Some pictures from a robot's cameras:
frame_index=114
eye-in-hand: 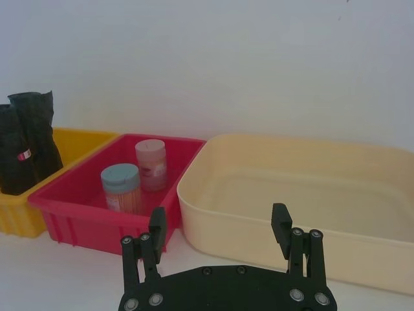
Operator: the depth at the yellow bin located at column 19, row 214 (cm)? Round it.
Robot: 33
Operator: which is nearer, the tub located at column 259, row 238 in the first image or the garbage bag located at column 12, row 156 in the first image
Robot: tub
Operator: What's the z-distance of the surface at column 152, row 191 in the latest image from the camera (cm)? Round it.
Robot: 44
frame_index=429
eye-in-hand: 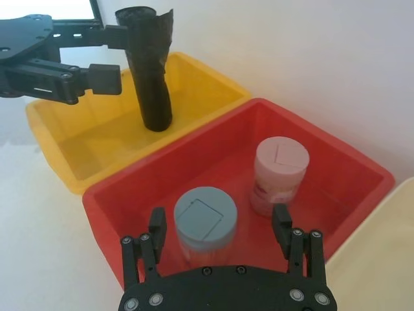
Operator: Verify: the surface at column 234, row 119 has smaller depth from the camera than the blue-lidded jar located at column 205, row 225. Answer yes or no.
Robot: No.
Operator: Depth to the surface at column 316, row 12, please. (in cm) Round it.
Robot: 29
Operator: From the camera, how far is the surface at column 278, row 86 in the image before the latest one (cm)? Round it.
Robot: 47
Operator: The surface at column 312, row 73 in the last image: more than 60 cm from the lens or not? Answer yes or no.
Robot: No.
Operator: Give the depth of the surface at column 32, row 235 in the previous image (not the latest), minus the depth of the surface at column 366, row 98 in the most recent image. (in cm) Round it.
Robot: 6
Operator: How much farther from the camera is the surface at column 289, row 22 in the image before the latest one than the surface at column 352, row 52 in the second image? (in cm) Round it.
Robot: 13
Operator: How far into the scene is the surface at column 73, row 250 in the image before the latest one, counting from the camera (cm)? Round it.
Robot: 34
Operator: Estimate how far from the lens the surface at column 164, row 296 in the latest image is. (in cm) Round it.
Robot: 10
